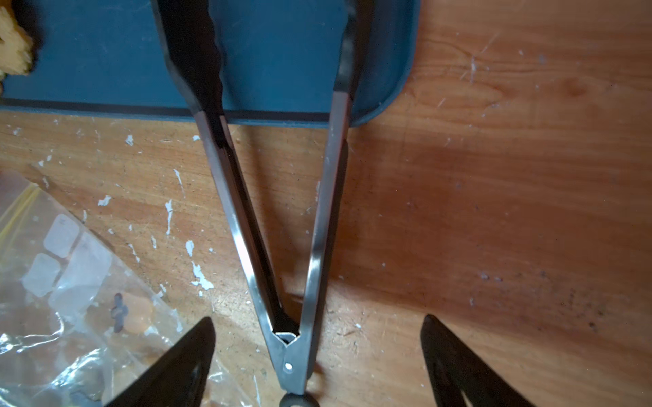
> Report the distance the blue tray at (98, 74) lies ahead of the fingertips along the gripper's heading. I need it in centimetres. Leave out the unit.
10.9
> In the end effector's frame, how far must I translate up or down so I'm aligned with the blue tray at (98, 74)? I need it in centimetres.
8.9 up
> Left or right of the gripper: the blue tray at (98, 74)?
left
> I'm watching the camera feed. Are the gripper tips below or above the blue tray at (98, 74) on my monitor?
below
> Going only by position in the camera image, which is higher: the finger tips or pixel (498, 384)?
the finger tips
